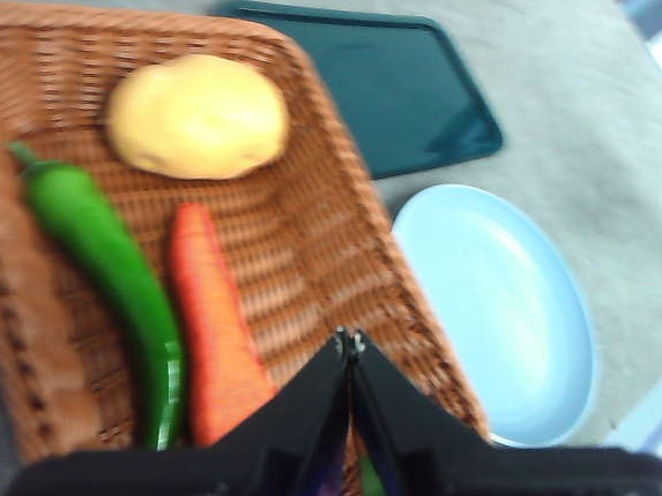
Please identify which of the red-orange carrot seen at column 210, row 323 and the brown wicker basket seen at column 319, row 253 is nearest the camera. the red-orange carrot
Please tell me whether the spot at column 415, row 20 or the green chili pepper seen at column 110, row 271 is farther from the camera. the spot at column 415, row 20
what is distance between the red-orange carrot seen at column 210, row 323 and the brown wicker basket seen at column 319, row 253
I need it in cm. 9.1 cm
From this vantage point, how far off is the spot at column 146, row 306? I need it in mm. 239 mm
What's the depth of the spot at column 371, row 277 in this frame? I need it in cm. 30.2 cm
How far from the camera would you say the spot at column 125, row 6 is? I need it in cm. 36.5 cm
